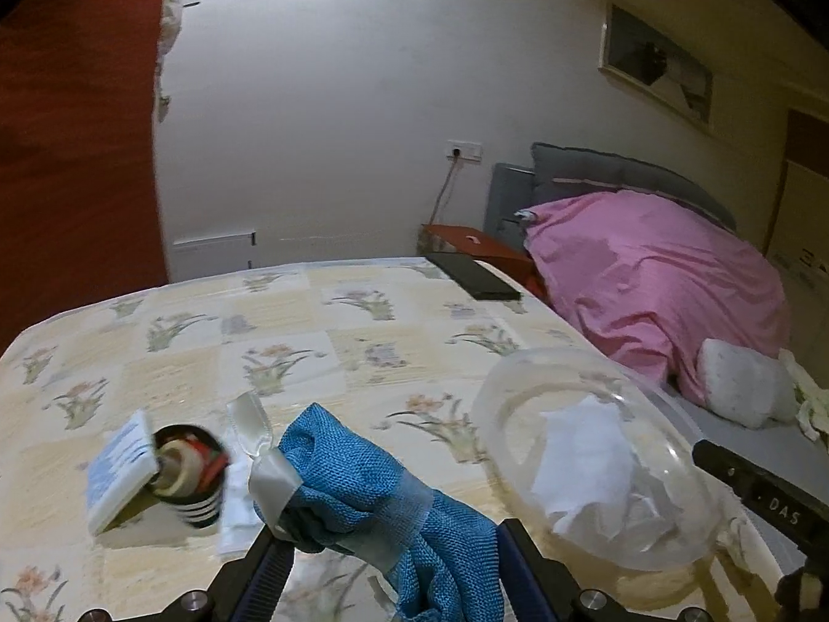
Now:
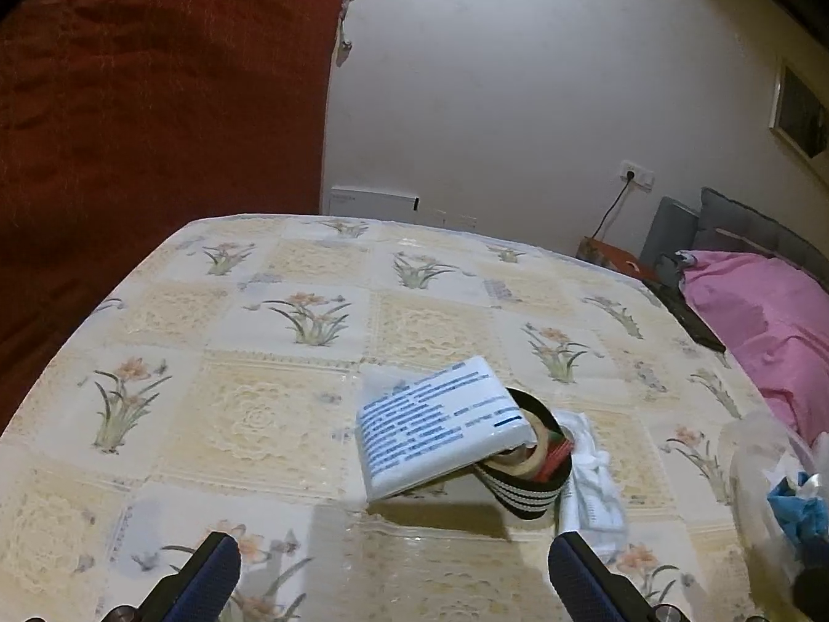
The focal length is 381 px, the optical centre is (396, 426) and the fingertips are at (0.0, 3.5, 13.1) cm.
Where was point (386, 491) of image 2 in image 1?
[93, 527]
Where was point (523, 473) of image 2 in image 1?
[174, 493]
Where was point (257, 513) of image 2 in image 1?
[42, 557]
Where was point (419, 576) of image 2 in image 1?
[122, 584]
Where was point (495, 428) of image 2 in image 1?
[130, 465]
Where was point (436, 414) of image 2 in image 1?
[109, 463]
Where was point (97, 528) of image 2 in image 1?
out of view
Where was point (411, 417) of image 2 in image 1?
[100, 469]
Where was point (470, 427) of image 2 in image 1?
[121, 468]
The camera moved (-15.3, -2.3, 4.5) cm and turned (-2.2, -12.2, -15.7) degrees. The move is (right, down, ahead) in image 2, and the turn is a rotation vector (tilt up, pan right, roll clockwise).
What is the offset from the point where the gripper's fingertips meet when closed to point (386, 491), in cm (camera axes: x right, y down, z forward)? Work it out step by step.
Same point in image 1: (93, 527)
Lens distortion: too large to triangulate
Depth ~ 17.3 cm
Right of the camera = (x - centre x) * depth / focal length = (386 - 396) * 17.3 / 381 = -0.5 cm
Down from the camera = (y - centre y) * depth / focal length = (491 - 426) * 17.3 / 381 = 3.0 cm
From the fingertips = (right, down, depth) - fingertips = (-0.5, 3.0, 17.3) - (0.0, 3.5, 13.1) = (-0.5, -0.5, 4.2) cm
Would closing now pinch that exact spot? no
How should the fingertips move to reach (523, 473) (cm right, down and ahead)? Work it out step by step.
Same point in image 1: (174, 493)
Lens distortion: too large to triangulate
Depth ~ 17.6 cm
Right of the camera ~ 6.1 cm
Down from the camera ~ 2.3 cm
From the fingertips = (right, down, depth) - fingertips = (6.1, 2.3, 17.6) - (0.0, 3.5, 13.1) = (6.1, -1.2, 4.5) cm
Would closing now pinch that exact spot? no
